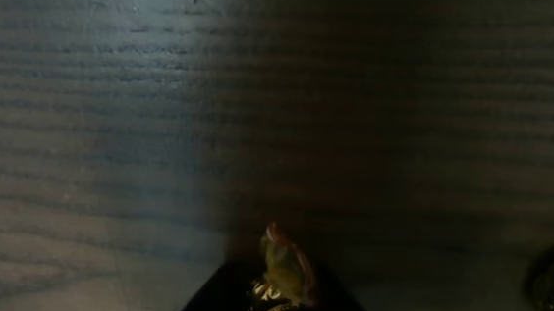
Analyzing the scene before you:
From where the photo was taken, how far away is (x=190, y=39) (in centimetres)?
7.1

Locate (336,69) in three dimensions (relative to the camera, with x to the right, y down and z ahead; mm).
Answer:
(13, -19, 72)

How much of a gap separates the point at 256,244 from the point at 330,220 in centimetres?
2.1

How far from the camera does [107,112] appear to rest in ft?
0.25

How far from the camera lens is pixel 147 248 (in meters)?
0.09

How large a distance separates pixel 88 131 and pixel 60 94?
0.034ft

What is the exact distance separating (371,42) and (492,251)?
65mm

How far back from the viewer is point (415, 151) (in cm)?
7.8

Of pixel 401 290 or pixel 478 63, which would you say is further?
pixel 401 290

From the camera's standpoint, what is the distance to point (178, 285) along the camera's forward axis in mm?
95

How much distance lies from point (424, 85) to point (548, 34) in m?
0.03

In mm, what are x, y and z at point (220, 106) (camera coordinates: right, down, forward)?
(-13, -11, 76)

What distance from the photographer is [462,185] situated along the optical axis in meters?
0.08

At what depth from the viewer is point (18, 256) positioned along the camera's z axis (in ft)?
0.30

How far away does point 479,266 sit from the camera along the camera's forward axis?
8.8 cm

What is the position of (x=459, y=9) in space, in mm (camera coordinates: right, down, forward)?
(38, -30, 67)

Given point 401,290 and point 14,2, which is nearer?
point 14,2

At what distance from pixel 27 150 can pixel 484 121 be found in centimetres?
11.2

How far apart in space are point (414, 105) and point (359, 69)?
15 millimetres

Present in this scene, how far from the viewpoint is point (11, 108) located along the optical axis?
7.7 cm
